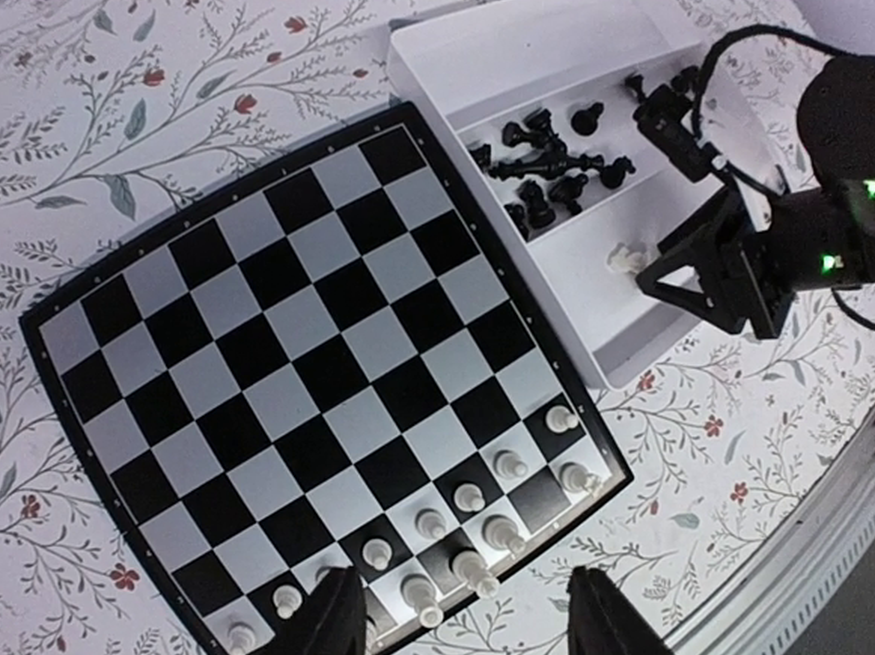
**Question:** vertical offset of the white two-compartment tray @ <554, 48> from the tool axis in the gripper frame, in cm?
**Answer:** up by 13.3

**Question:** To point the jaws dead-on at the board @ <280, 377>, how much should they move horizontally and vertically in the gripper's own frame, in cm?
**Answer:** left by 10.0 and down by 4.8

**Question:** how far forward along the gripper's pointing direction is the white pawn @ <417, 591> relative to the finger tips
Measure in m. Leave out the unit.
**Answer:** 0.111

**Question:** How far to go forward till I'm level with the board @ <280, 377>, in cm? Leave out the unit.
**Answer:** 16.4

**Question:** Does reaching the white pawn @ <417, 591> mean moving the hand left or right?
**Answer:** left

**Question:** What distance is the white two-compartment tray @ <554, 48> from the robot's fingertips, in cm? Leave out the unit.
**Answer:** 38.0

